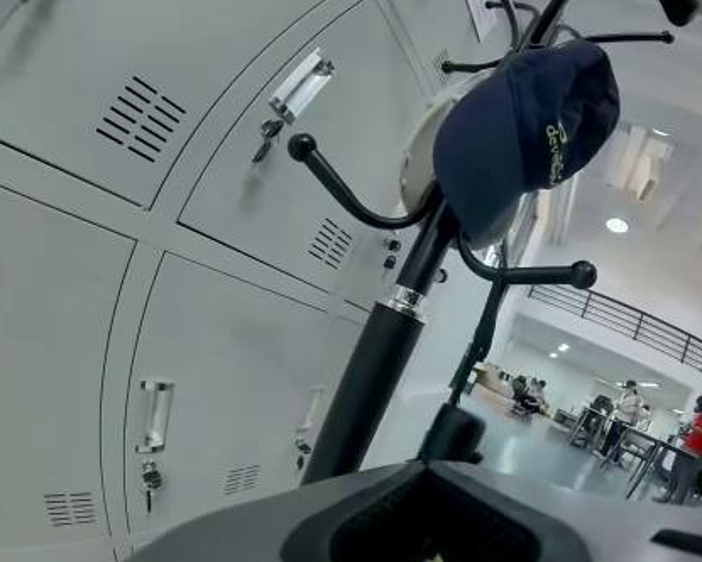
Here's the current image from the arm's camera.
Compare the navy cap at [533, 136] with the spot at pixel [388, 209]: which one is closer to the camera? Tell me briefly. The navy cap at [533, 136].
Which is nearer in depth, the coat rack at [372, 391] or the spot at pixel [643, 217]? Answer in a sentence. That's the coat rack at [372, 391].
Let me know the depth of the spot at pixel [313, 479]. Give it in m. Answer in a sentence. It's about 0.198 meters away.
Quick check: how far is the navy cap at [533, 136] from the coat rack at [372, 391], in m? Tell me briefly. ~0.247 meters
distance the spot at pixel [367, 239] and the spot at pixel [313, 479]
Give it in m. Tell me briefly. Just about 0.380 meters.
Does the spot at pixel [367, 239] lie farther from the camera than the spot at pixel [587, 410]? No.
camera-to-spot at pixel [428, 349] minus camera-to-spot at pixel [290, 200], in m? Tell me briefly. About 0.363 meters.
